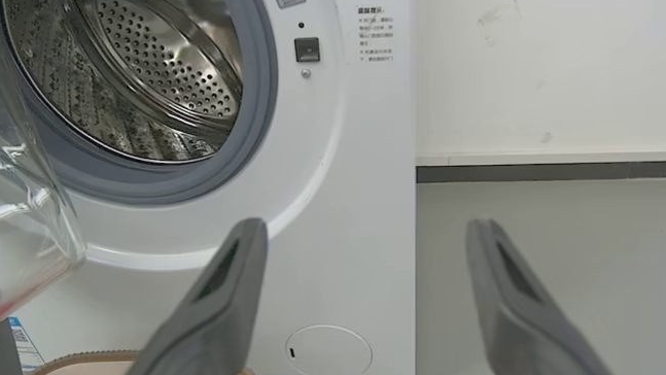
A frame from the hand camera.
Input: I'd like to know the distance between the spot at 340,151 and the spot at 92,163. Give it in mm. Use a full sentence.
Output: distance from the spot at 340,151 to the spot at 92,163 is roughly 306 millimeters
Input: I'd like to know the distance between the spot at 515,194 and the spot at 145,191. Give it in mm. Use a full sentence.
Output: distance from the spot at 515,194 to the spot at 145,191 is roughly 819 millimeters
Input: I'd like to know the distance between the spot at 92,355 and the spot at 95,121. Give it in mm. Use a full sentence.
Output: distance from the spot at 92,355 to the spot at 95,121 is roughly 374 millimeters
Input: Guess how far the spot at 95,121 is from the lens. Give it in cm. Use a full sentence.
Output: Relative to the camera, the spot at 95,121 sits at a depth of 81 centimeters.
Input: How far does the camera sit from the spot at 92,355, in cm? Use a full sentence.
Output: Measured from the camera, the spot at 92,355 is 62 centimeters away.
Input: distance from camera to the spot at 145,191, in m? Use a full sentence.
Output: From where the picture was taken, the spot at 145,191 is about 0.58 meters away.
